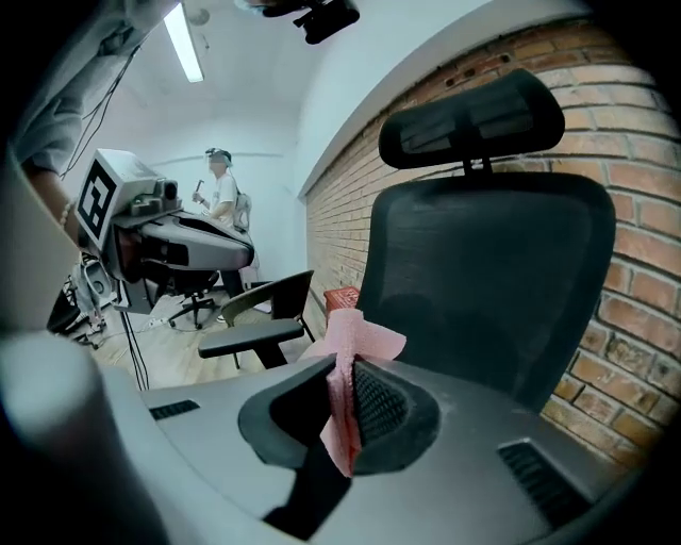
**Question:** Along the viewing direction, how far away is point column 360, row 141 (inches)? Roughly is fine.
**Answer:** about 36 inches

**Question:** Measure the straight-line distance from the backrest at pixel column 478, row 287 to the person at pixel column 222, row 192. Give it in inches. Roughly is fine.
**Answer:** about 82 inches

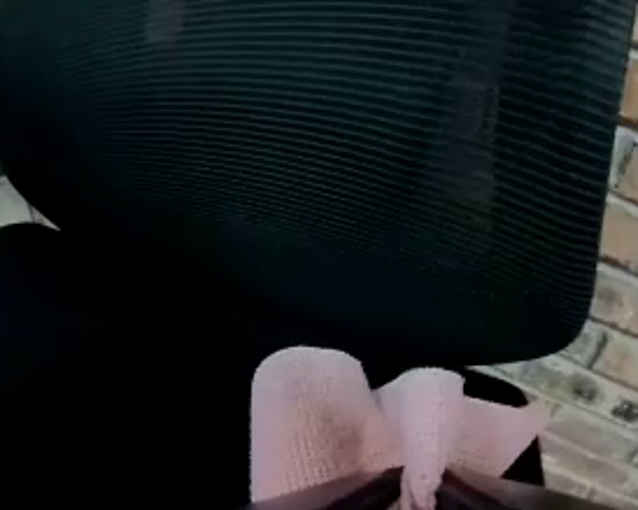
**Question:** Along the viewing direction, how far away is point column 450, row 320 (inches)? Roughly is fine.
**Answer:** about 7 inches

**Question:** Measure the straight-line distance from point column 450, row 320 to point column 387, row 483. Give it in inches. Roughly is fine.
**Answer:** about 5 inches

